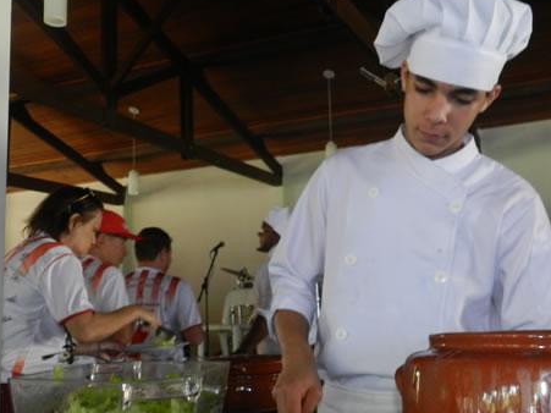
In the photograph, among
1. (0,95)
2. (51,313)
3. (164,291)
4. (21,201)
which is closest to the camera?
(0,95)

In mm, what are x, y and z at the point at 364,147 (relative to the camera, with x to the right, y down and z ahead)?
(199, -132, 1602)

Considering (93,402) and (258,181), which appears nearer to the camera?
(93,402)

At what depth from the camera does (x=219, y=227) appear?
1032 cm

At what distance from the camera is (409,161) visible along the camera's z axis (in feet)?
4.67

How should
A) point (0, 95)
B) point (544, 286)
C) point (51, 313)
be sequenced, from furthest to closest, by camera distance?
point (51, 313) → point (0, 95) → point (544, 286)

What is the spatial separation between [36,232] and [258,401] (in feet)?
5.52

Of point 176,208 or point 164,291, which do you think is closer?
point 164,291

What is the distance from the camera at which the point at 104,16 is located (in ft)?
21.5

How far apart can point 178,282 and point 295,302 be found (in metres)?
3.70

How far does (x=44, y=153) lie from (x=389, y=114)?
5.01 meters

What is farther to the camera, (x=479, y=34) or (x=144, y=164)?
(x=144, y=164)

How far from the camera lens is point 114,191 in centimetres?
1094

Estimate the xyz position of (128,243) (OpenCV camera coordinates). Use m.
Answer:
(-2.22, 0.57, 11.10)

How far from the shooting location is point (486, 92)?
4.39ft

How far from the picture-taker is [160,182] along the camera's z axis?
1092 centimetres

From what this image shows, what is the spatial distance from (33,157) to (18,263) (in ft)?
25.9

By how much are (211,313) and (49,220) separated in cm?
725

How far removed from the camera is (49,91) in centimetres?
647

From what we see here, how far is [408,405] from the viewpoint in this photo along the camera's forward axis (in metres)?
0.56

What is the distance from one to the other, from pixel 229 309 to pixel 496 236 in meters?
6.45

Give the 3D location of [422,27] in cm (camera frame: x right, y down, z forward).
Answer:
(27, -33, 132)

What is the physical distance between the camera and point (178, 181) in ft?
35.3
